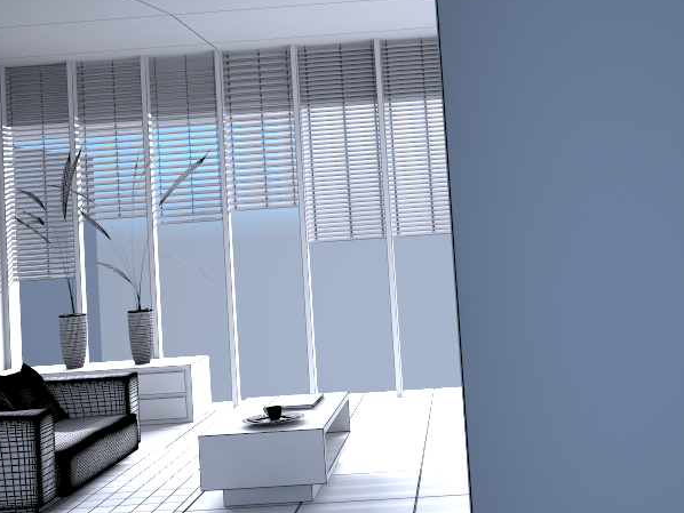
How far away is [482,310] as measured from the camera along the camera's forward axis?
233 cm

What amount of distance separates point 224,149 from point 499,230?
21.6ft

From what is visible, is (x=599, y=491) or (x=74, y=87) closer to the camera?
(x=599, y=491)

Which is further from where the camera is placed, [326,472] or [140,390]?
[140,390]

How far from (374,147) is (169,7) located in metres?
2.33

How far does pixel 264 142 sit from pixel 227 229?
818mm

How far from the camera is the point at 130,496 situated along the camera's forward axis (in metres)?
5.87

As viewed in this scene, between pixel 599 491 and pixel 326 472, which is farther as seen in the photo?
pixel 326 472

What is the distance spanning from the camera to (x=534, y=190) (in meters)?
2.31

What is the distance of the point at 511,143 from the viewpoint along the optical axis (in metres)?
2.31

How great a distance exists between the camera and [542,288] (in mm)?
2312

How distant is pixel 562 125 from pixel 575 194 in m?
0.17

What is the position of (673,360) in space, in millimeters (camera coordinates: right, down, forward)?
(757, 238, 2282)

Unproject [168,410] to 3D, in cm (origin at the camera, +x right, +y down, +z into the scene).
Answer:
(-134, 119, 818)

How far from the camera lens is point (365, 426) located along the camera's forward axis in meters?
7.38

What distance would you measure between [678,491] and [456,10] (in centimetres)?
122

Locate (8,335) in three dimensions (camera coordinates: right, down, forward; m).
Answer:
(-2.82, 0.65, 8.94)

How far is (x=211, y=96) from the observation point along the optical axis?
28.9 feet

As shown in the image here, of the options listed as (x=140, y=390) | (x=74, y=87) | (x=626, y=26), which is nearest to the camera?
(x=626, y=26)

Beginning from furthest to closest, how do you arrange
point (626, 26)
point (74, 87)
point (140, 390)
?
point (74, 87)
point (140, 390)
point (626, 26)

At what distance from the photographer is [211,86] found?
9025mm

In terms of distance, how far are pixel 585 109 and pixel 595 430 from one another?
29.1 inches

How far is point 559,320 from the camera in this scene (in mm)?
2311
